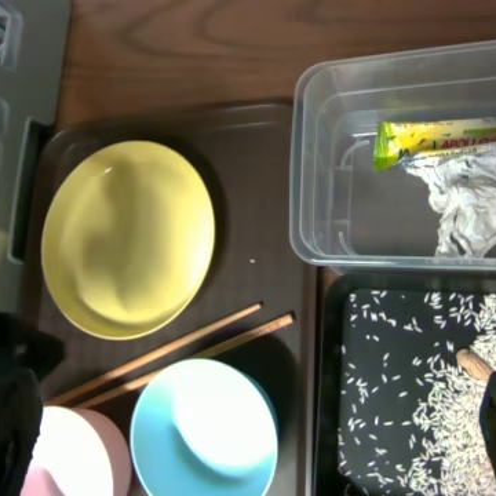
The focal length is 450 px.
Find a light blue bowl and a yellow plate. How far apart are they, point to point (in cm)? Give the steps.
Light blue bowl: pixel (174, 474), depth ≈ 35.8 cm
Yellow plate: pixel (128, 233), depth ≈ 43.1 cm
Offset in the image plane ≈ 20.4 cm
Depth offset = 43.1 − 35.8 = 7.3 cm
Straight-line distance = √(offset in the image plane² + depth offset²) = √(20.4² + 7.3²) = 21.7 cm
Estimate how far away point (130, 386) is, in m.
0.41
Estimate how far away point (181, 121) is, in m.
0.43
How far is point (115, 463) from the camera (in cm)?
36.0
